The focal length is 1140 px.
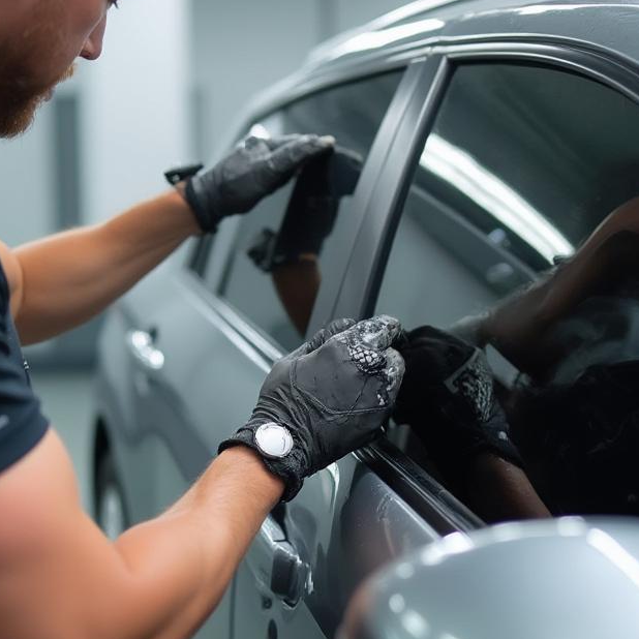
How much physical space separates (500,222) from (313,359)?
0.27 m

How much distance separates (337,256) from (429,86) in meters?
0.27

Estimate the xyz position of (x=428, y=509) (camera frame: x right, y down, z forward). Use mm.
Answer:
(111, 193, 1160)

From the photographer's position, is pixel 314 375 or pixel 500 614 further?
pixel 314 375

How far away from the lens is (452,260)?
1.44m

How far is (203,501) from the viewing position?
3.69ft

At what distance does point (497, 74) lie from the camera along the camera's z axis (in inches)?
56.7

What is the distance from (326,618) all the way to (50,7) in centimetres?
67

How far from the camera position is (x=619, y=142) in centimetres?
117

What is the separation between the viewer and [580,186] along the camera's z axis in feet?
4.04

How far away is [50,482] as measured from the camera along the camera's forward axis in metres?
0.88

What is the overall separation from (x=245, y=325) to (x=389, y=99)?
49cm

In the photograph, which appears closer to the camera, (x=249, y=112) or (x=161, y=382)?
(x=161, y=382)

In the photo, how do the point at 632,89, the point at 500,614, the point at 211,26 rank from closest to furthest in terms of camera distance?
the point at 500,614 < the point at 632,89 < the point at 211,26

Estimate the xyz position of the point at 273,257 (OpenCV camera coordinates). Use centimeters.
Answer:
(-8, -11, 199)

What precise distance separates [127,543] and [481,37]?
2.69ft

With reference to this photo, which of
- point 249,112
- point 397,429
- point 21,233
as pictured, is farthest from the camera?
point 21,233

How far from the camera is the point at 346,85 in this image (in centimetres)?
203

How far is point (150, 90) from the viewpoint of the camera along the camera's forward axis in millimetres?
6717

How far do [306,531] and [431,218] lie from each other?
0.44 m

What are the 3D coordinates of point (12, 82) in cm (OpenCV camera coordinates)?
(-30, -23, 112)

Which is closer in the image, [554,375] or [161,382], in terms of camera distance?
[554,375]

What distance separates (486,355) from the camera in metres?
1.31
